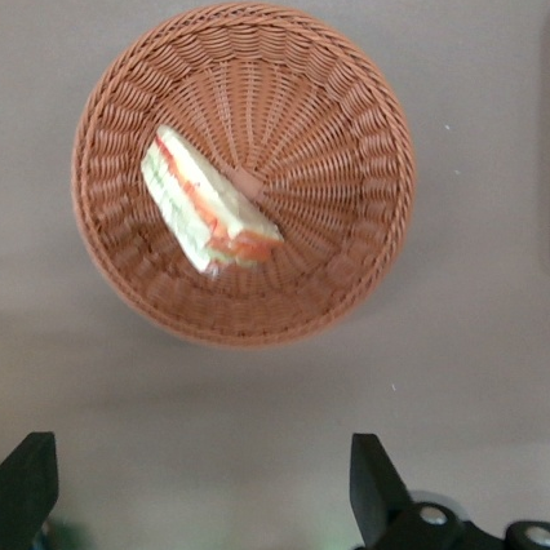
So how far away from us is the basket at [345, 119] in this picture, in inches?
17.5 inches

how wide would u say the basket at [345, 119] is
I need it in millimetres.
289 millimetres

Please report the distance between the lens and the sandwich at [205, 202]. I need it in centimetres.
38.4 centimetres

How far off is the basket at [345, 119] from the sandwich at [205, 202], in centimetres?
15.6 centimetres

